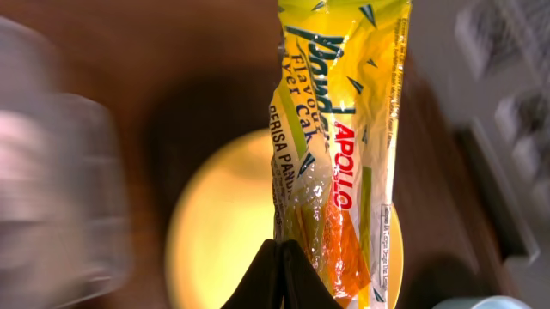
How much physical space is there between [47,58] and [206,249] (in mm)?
187

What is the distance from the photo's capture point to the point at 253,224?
22.3 cm

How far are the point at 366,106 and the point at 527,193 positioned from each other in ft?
0.875

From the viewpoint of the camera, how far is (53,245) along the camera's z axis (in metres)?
0.176

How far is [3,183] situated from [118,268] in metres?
0.089

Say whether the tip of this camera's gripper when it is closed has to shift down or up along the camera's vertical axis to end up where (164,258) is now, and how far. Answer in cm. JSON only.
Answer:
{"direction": "down", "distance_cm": 4.1}

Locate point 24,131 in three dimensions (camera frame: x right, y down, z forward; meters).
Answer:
(-0.170, -0.016, 0.186)

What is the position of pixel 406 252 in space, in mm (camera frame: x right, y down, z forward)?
(122, 93, 262)

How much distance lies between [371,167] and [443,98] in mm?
269

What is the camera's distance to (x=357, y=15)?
0.325 feet

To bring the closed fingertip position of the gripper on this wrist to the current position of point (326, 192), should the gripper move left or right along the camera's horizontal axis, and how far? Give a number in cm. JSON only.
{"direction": "right", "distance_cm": 1.9}

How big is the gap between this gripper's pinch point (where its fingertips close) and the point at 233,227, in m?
0.129

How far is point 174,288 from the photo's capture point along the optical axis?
18.0 centimetres

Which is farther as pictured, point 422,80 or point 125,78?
point 422,80

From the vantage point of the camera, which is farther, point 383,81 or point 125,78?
point 125,78

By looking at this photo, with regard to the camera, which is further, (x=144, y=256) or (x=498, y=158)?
(x=498, y=158)

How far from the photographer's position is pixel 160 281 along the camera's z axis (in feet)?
0.643

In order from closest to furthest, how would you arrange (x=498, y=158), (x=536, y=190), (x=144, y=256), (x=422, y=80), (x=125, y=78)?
(x=144, y=256)
(x=125, y=78)
(x=536, y=190)
(x=498, y=158)
(x=422, y=80)

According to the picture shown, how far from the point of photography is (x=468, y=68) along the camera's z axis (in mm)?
282

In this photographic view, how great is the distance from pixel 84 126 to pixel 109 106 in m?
0.024

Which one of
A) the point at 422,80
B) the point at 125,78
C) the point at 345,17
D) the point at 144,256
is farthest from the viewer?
the point at 422,80

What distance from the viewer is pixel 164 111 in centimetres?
22.5

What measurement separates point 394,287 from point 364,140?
18.3 cm

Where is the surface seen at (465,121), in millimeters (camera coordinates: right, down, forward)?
(202, -36, 297)

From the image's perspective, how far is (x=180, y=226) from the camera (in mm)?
190

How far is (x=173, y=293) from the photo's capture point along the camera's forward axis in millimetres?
180

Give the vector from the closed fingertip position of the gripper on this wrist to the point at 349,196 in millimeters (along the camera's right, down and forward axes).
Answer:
(27, -18, 6)
